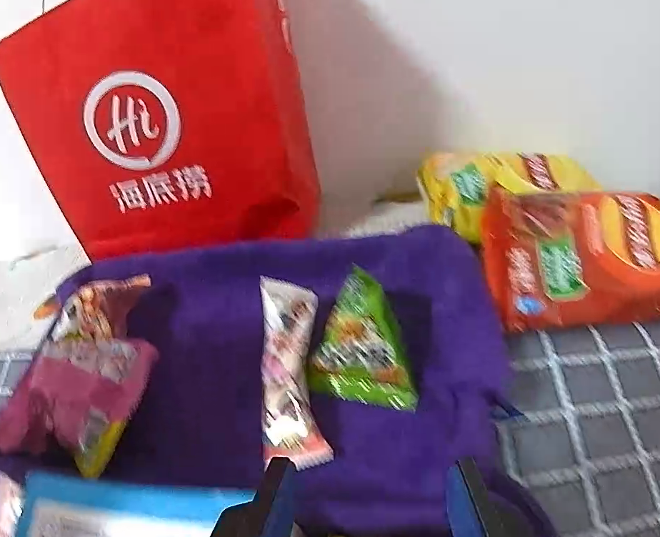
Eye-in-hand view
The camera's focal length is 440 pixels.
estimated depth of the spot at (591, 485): 187 millimeters
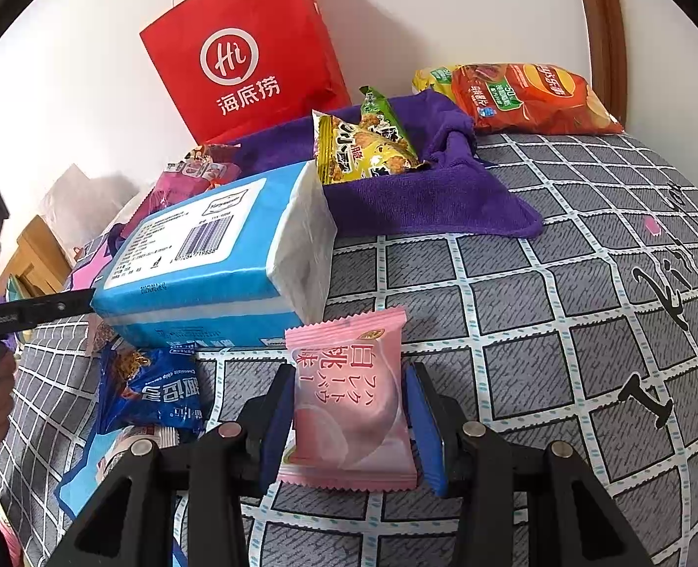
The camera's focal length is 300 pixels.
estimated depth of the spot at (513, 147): 228 millimeters
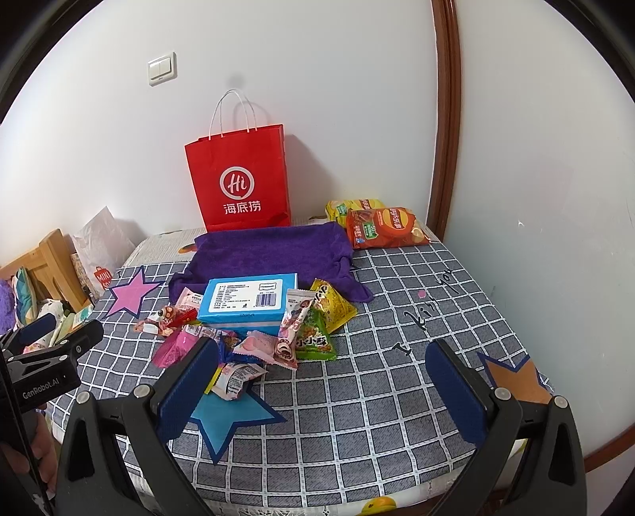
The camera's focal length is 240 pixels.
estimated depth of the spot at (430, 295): 428 millimeters
